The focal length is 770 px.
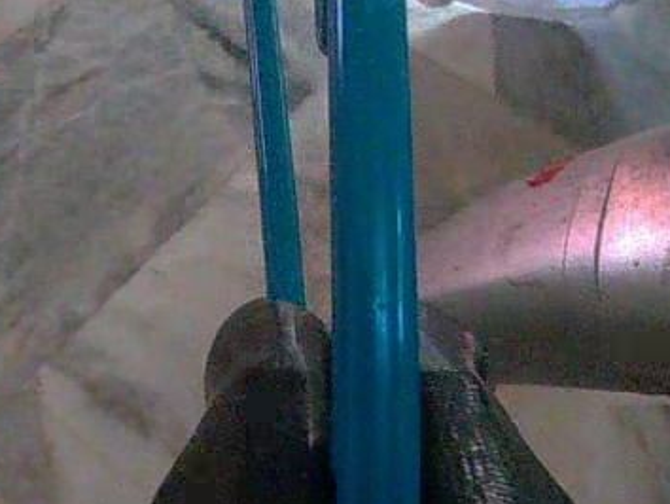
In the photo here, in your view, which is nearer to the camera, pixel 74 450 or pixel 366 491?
pixel 366 491

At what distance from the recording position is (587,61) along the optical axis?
1098mm

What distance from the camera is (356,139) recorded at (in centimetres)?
6.6

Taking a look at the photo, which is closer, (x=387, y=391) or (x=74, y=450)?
(x=387, y=391)

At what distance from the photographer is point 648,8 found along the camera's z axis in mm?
1177

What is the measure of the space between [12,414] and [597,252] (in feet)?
1.977

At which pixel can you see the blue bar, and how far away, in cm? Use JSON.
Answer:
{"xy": [377, 226], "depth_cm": 6.4}

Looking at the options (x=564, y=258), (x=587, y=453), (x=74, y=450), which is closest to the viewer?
(x=564, y=258)

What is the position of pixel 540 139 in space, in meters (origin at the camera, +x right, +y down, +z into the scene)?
(0.261, -0.143, 1.016)

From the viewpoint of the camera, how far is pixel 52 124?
0.840 metres

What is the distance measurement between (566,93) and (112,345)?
68.4 centimetres

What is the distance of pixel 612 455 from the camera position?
2.933 feet

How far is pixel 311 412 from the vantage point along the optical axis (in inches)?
2.57

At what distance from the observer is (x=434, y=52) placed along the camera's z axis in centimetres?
103.0

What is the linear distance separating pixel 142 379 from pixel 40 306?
0.128m

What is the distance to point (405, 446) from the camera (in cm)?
6.0

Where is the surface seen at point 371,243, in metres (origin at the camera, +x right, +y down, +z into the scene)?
(0.003, -0.001, 0.064)
